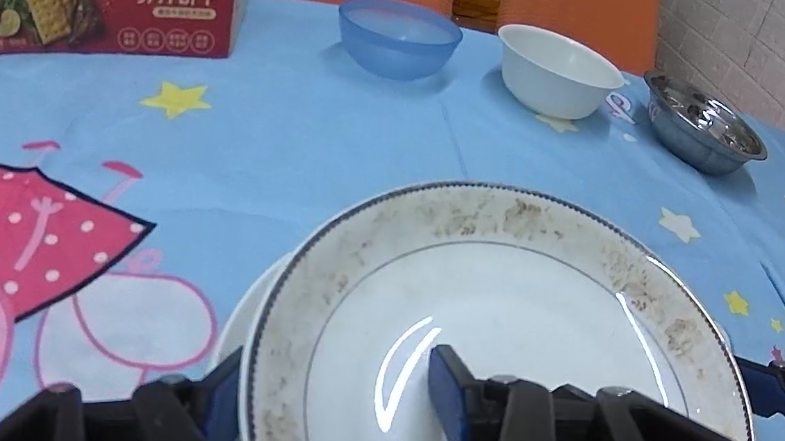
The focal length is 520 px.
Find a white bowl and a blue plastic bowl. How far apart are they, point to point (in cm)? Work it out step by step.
White bowl: pixel (552, 74), depth: about 36.5 cm
Blue plastic bowl: pixel (401, 48), depth: about 36.1 cm
Difference in the image plane: about 11.6 cm
Depth difference = 36.5 - 36.1 = 0.4 cm
Distance = sqrt(difference in the image plane^2 + depth difference^2) = sqrt(11.6^2 + 0.4^2) = 11.6 cm
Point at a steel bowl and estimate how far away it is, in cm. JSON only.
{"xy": [706, 137], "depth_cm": 37.1}
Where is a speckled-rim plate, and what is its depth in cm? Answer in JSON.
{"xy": [537, 290], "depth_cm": 19.2}
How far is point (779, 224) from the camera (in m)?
0.38
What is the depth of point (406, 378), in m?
0.16
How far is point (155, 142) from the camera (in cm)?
28.4
